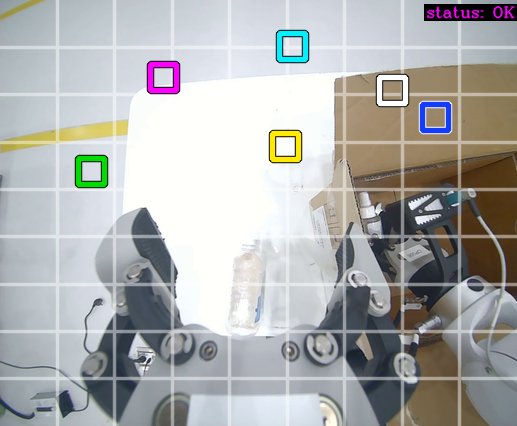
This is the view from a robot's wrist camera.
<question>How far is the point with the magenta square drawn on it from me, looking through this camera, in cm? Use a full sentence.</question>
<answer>Seen from the camera, the point with the magenta square drawn on it lies at a depth of 118.2 centimeters.</answer>
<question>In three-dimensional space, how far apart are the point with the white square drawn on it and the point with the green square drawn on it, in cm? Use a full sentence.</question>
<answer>The real-world distance between the point with the white square drawn on it and the point with the green square drawn on it is approximately 148.4 centimeters.</answer>
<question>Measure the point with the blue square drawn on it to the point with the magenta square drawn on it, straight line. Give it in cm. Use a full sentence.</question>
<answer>In the real scene, the point with the blue square drawn on it and the point with the magenta square drawn on it are separated by 144.7 centimeters, point to point.</answer>
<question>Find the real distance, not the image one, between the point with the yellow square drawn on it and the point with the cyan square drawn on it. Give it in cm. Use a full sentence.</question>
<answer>The real-world distance between the point with the yellow square drawn on it and the point with the cyan square drawn on it is approximately 117.2 centimeters.</answer>
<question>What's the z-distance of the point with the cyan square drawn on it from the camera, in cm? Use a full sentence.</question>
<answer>The estimated depth of the point with the cyan square drawn on it from the camera is 117.0 centimeters.</answer>
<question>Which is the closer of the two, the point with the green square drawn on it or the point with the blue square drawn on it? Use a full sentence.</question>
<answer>Of the point with the green square drawn on it and the point with the blue square drawn on it, the camera is closer to the point with the blue square drawn on it.</answer>
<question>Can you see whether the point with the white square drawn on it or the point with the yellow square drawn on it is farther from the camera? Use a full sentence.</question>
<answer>Looking at the point with the white square drawn on it and the point with the yellow square drawn on it, the one further back is the point with the yellow square drawn on it.</answer>
